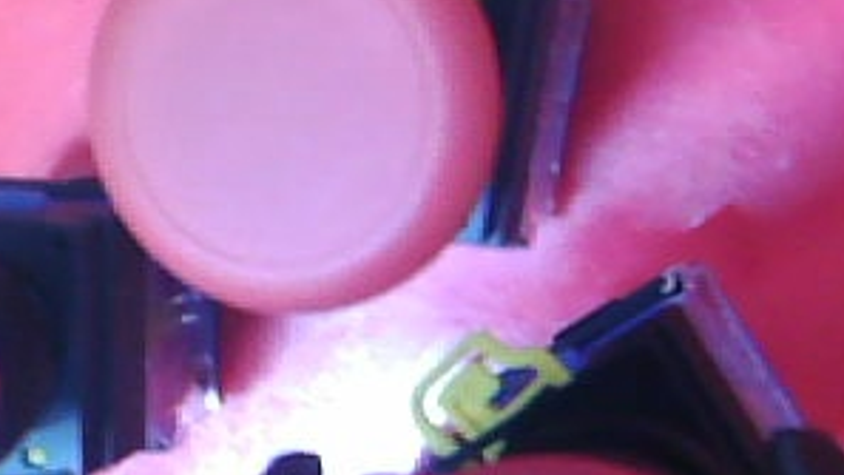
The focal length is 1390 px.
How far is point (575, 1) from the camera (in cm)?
18.1
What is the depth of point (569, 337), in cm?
13.8
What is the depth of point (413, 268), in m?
0.12
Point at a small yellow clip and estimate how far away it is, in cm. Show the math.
Location: (484, 382)
Opposite edges: (433, 447), (528, 348)
Size in pixels = √((528 - 433)² + (447 - 348)²) = 137 px
Real size ≈ 1.3 cm
Depth = focal length · real size / size in pixels = 1390 · 1.3 / 137 = 13.2 cm
